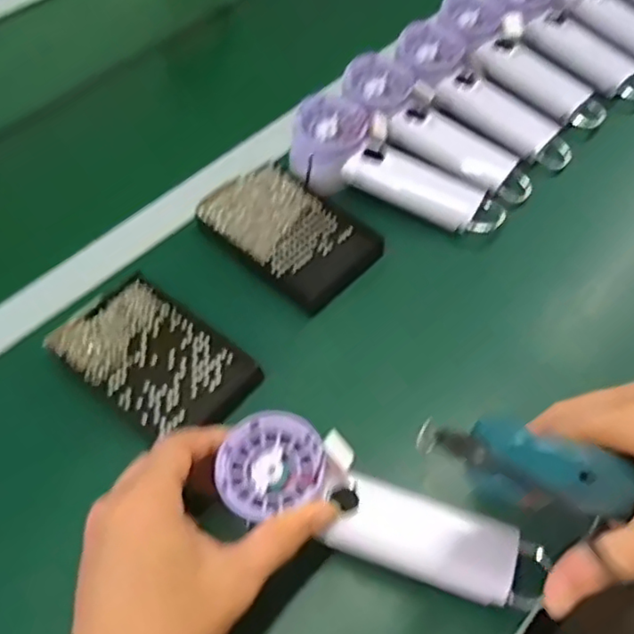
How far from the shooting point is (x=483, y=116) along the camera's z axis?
0.59 meters

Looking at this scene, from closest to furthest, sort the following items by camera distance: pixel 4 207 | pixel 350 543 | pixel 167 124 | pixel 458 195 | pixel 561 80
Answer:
1. pixel 350 543
2. pixel 458 195
3. pixel 561 80
4. pixel 4 207
5. pixel 167 124

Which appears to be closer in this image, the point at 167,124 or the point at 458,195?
the point at 458,195

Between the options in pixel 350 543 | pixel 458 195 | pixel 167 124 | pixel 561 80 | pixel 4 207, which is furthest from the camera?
pixel 167 124

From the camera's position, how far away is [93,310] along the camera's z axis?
47.5 centimetres

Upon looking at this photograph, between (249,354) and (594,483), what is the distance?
0.820 ft

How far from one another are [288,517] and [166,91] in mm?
1304

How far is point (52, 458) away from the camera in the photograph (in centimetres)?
49.1

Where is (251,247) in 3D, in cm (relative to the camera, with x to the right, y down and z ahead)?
(-5.4, -5.7, 51.1)

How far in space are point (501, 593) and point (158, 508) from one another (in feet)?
0.62

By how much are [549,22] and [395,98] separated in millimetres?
224

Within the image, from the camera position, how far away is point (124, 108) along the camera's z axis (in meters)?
1.33

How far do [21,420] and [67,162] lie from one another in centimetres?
93.2

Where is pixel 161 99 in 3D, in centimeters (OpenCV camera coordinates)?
(-35.1, -49.1, 140.1)

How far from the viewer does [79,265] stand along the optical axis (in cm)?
61.4

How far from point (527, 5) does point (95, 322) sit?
54.3cm

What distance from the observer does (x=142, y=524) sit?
1.027ft

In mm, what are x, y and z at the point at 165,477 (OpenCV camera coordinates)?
(-80, 85, 326)

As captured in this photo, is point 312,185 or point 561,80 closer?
point 312,185

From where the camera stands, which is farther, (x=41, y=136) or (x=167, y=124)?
(x=167, y=124)

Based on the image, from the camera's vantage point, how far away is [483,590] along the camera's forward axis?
33.5 cm

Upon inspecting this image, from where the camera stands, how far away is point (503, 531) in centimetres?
34.5

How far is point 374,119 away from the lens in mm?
545
